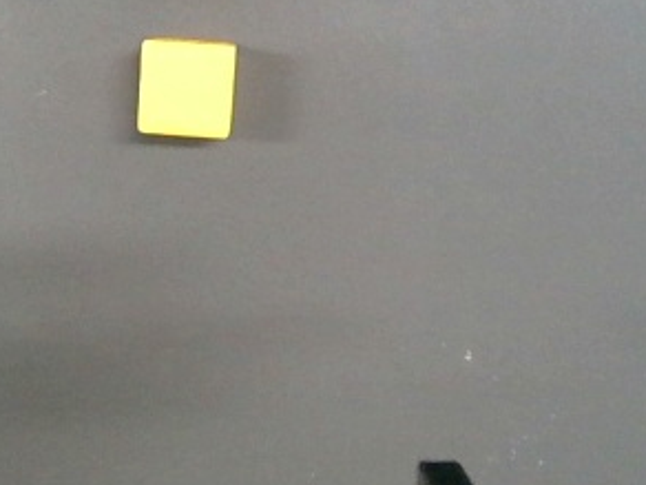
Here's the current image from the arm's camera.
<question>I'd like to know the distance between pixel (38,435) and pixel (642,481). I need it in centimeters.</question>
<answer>approximately 38.9 centimeters</answer>
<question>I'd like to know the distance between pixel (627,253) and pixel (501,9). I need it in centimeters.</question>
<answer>approximately 16.7 centimeters</answer>
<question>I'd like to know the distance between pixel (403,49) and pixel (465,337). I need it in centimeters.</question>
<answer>approximately 18.2 centimeters</answer>
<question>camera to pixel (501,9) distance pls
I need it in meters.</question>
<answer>approximately 0.504 meters</answer>
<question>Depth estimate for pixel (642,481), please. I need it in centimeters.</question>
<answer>approximately 58.6 centimeters</answer>
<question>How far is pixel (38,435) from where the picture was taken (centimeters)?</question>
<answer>approximately 54.6 centimeters</answer>
